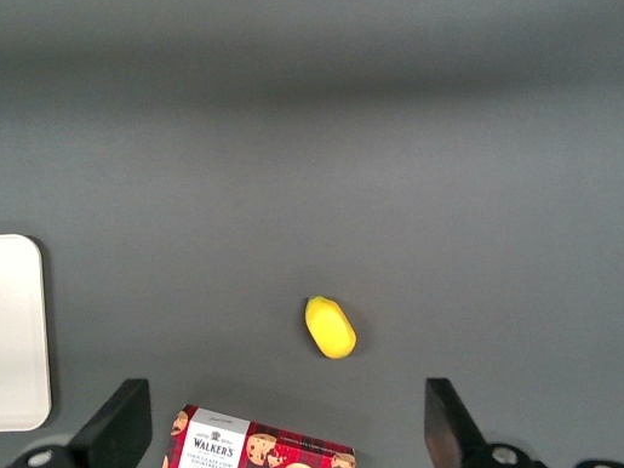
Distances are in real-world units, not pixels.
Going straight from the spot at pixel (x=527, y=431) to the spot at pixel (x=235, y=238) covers 44.8 centimeters.
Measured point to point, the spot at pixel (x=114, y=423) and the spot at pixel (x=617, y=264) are 65.5 centimeters apart.
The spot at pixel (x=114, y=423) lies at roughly 11.9 centimeters from the camera.
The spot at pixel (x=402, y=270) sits 61.8 centimeters from the camera.
